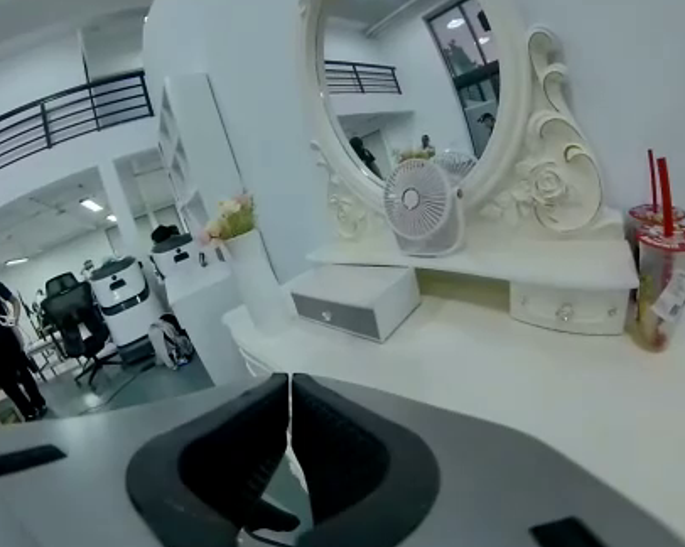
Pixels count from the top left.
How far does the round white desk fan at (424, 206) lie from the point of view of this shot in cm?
45.4
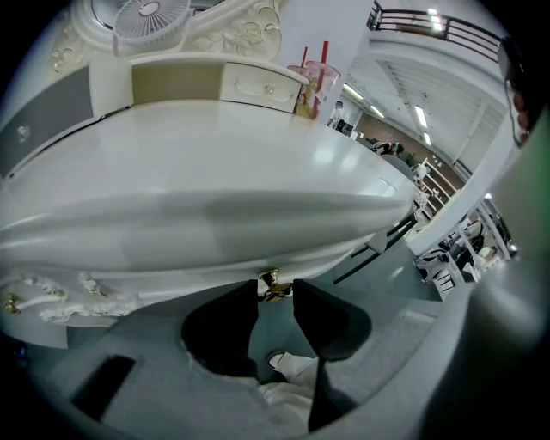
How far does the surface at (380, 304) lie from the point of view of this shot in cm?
79.4
